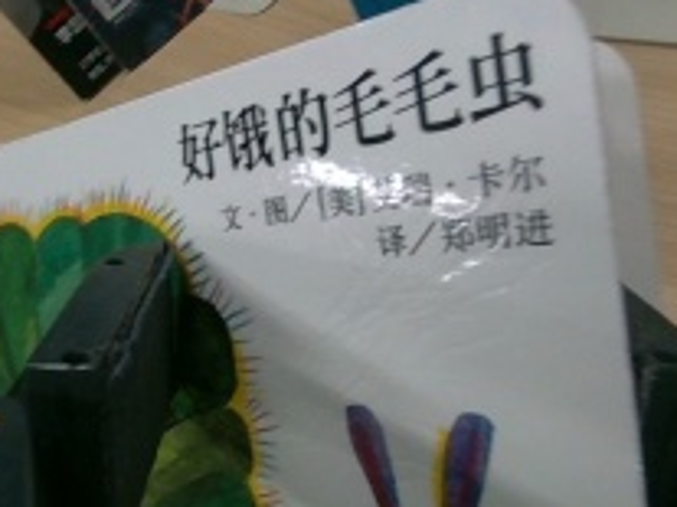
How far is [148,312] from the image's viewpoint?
3.26 inches

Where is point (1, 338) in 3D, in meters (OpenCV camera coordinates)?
(-0.068, 0.017, 0.137)

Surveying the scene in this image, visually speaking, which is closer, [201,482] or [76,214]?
[201,482]

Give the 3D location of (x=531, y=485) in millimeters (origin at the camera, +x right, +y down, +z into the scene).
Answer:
(20, 24, 76)

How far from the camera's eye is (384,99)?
0.080m

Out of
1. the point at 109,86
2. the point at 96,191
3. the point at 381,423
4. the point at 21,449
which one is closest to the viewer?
the point at 21,449

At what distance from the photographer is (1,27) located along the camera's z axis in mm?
474

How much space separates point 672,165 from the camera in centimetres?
19.1

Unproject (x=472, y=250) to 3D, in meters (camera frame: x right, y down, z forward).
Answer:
(0.014, 0.000, 0.078)

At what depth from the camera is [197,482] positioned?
0.326 feet

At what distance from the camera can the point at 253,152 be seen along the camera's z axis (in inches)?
3.63

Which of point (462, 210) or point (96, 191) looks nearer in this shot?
point (462, 210)

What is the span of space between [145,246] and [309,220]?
0.083ft

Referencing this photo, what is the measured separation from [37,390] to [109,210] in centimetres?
5.2

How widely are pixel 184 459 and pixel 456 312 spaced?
4.7 cm

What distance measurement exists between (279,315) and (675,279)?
0.385 feet

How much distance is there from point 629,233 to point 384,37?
48mm

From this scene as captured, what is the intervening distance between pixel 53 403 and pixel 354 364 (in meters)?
0.035

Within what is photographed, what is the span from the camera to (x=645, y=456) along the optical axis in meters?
0.074

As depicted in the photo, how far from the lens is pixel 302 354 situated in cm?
9.0

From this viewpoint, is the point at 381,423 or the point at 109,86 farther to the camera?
the point at 109,86

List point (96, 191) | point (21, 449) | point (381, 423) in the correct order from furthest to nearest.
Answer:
point (96, 191) > point (381, 423) > point (21, 449)

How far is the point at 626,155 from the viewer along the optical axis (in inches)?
4.42
